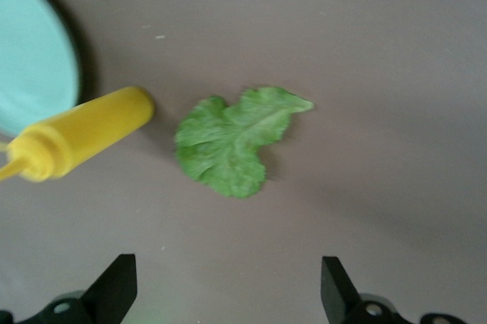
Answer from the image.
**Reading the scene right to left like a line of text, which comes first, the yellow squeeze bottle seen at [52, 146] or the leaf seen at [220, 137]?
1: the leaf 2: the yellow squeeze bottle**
1: the leaf

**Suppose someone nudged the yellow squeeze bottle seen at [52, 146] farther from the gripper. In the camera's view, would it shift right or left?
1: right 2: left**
2: left

